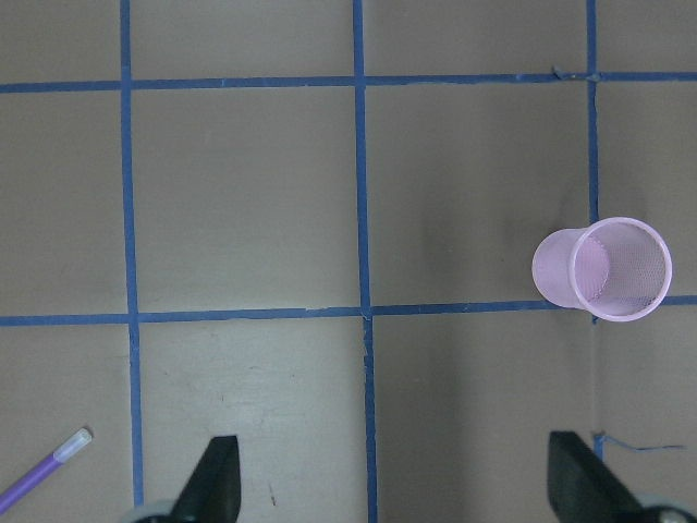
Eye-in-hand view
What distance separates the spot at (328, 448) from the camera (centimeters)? 52.4 cm
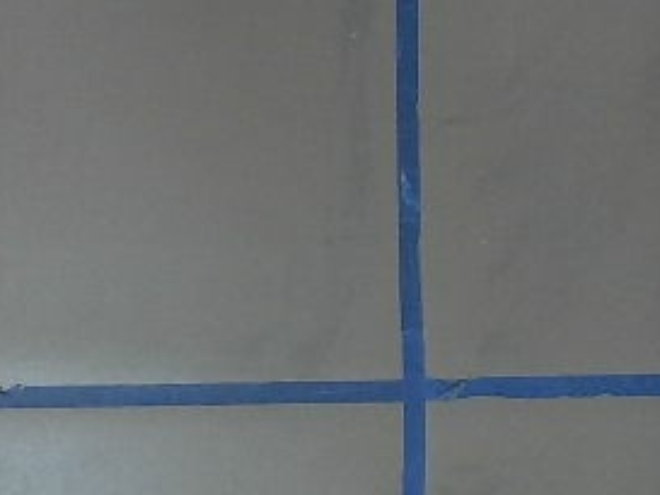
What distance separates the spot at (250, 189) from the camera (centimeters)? 50.4 cm
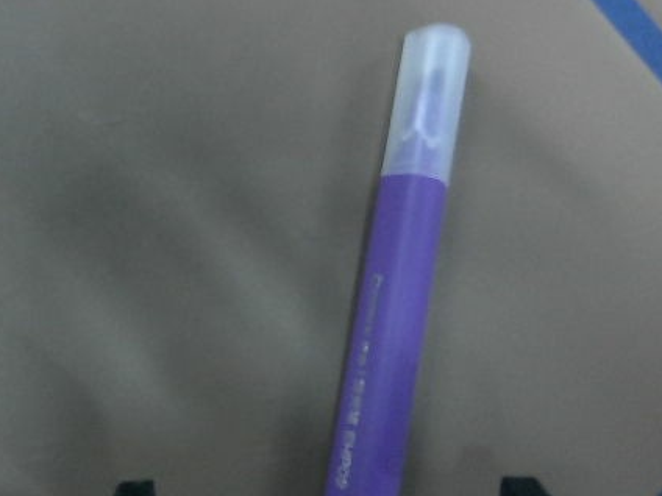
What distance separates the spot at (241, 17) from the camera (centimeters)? 16.9 cm
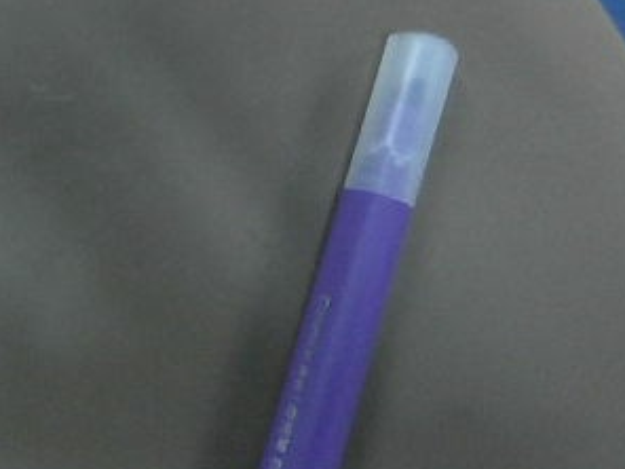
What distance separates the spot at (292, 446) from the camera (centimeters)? 20.3 cm
